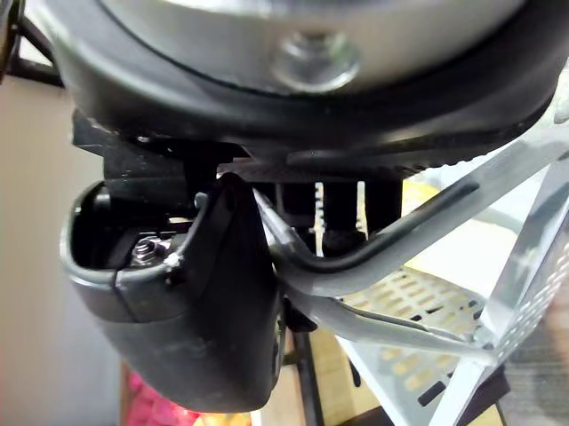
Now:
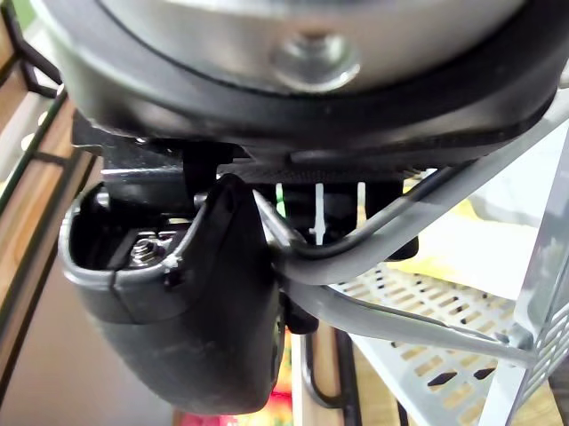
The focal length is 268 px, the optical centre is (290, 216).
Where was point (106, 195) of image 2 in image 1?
on the gripper
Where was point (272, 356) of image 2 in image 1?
on the gripper
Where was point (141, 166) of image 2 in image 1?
moved
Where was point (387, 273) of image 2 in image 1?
hidden
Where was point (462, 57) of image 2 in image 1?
on the gripper
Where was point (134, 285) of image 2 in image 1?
on the gripper
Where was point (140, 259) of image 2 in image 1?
on the gripper
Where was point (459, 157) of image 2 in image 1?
on the gripper
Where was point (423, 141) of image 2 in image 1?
on the gripper
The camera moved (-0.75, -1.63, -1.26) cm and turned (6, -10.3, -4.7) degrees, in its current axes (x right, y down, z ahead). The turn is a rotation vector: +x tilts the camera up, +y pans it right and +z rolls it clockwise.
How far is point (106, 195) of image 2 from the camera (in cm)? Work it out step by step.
In image 1: it moves with the camera, so can't triangulate
Estimated depth ~ 6.4 cm
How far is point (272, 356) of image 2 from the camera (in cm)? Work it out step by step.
In image 1: it moves with the camera, so can't triangulate
Estimated depth ~ 8.3 cm
